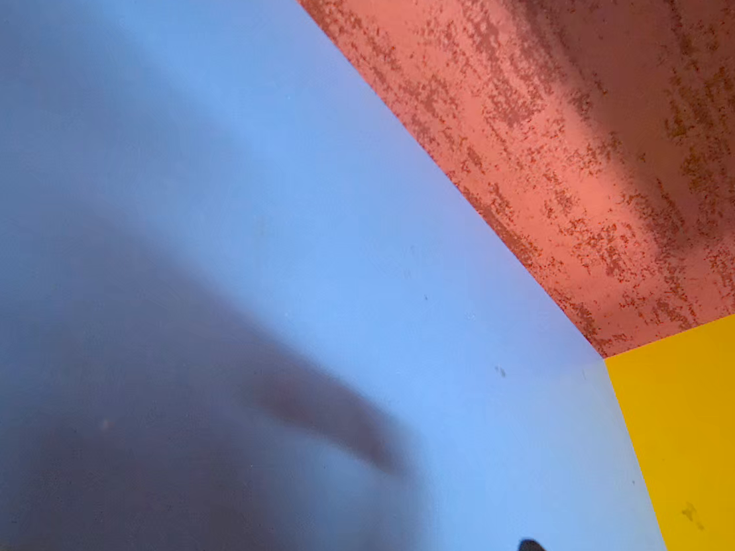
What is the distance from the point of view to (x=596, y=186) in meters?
0.36

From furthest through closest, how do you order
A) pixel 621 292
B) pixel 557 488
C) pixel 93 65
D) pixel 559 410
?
pixel 621 292 → pixel 559 410 → pixel 557 488 → pixel 93 65

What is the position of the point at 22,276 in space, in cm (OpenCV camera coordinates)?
(-5.4, 0.0, 6.8)

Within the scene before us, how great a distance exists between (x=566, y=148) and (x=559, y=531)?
251 mm

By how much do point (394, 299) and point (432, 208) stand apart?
76mm

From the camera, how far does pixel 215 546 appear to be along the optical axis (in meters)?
0.07

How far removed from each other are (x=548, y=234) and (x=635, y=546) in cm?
22.8

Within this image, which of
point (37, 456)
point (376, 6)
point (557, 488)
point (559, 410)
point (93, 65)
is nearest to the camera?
point (37, 456)

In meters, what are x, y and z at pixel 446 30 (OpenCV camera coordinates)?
(0.048, -0.140, 0.290)

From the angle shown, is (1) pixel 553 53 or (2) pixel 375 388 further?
(1) pixel 553 53

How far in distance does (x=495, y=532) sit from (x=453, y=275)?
0.332 feet

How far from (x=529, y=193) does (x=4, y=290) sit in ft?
1.17

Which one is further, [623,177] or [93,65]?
[623,177]

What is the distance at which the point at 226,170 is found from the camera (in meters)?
0.12

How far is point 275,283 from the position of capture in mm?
113

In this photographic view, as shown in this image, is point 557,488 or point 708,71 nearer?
point 557,488

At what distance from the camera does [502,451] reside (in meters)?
0.17

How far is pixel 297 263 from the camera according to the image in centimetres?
12.4

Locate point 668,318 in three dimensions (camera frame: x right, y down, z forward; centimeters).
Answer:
(30.2, 4.2, 45.8)

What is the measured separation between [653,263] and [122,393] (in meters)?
0.45

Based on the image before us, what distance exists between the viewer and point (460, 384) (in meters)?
0.17

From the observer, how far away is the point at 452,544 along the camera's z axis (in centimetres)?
12.2

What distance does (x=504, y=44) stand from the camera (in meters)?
0.29
